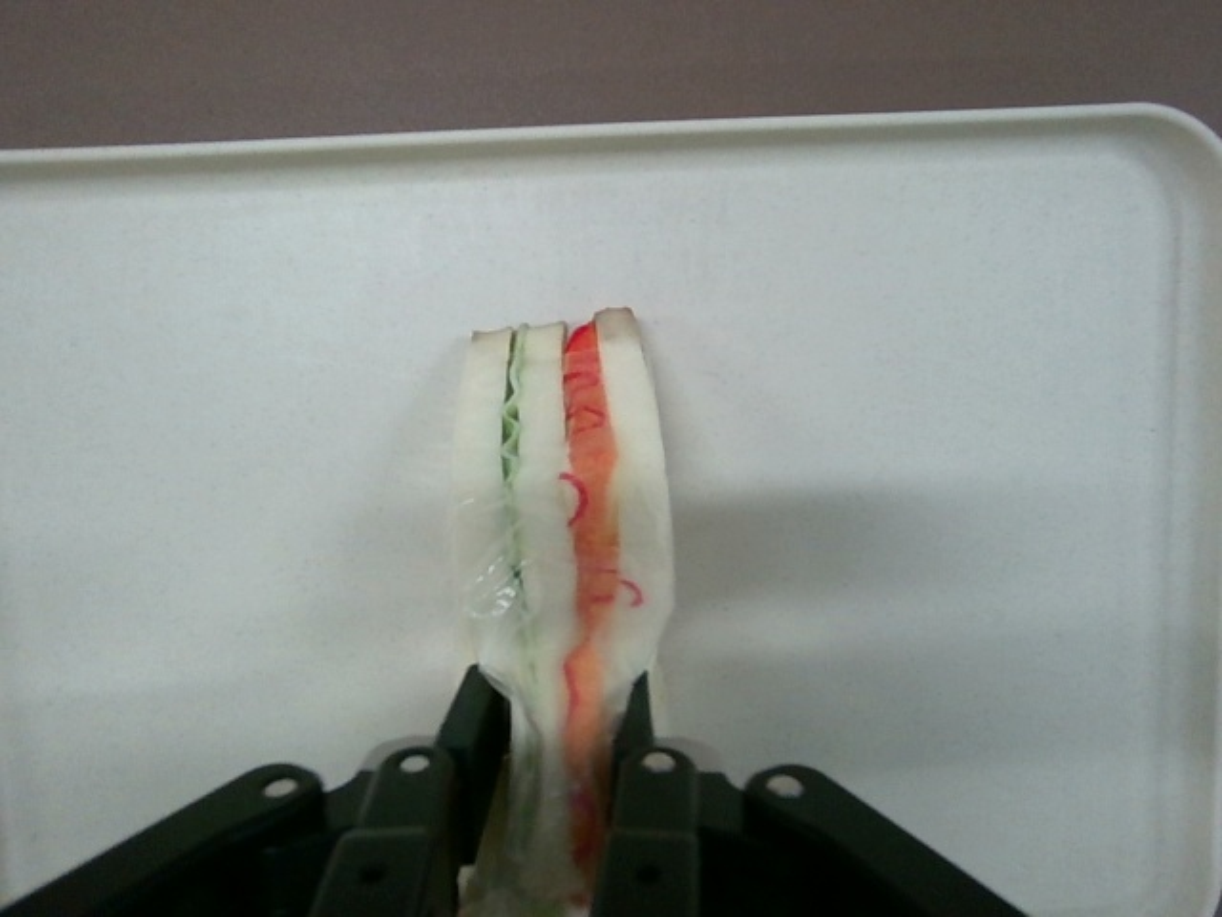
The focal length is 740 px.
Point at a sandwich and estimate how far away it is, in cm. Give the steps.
Position in the image: (568, 497)
Edges: (464, 614), (670, 610)
Size in the image = √((670 − 464)² + (614 − 610)²) = 206 px
Physical size ≈ 4.2 cm
Distance = focal length × physical size ÷ size in the image = 740 × 4.2 ÷ 206 = 15.1 cm
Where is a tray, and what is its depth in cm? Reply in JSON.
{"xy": [917, 383], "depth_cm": 21.6}
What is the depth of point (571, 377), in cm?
17.2
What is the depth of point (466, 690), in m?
0.145
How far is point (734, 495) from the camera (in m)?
0.216
